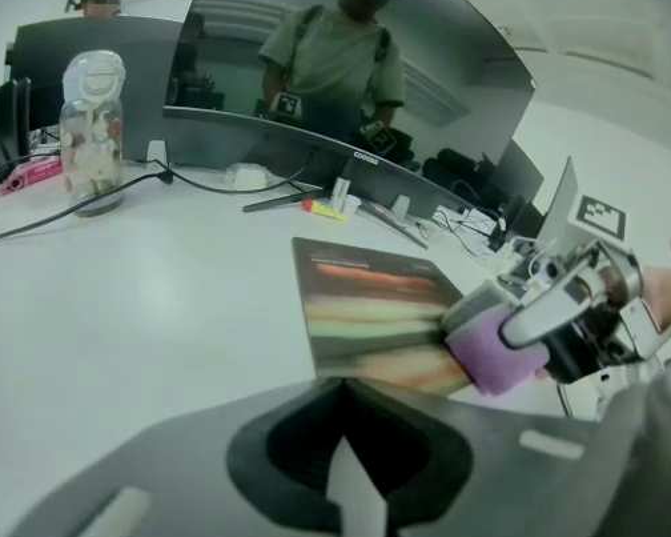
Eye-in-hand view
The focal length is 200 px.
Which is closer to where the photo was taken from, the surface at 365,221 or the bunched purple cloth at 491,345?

The bunched purple cloth at 491,345.

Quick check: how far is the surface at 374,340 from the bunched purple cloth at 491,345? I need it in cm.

9.2 cm.

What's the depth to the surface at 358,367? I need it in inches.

4.9 in.

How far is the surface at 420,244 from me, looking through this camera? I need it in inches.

14.9 in.

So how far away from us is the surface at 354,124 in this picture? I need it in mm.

271 mm.

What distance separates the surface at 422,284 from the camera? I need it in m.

0.247 m.

